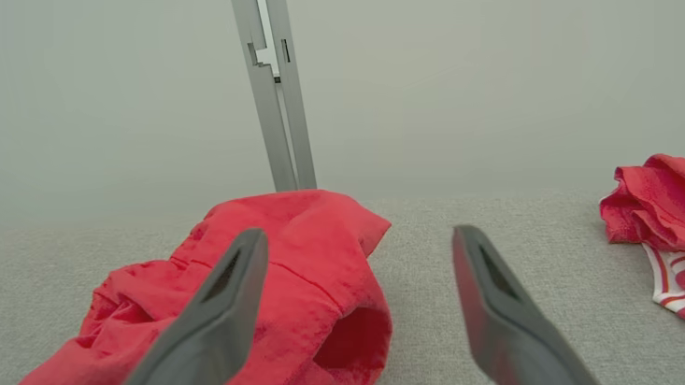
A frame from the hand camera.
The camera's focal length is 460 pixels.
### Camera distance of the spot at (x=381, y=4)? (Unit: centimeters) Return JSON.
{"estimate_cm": 69.0}

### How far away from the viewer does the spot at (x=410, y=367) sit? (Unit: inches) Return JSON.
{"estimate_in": 10.4}

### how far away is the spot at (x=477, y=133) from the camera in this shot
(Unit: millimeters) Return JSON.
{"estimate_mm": 758}

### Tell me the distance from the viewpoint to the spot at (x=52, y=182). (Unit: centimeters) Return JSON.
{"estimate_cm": 88.2}

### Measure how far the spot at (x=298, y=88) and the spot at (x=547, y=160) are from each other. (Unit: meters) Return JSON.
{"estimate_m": 0.425}

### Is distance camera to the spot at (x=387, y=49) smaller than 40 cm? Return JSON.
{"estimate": false}

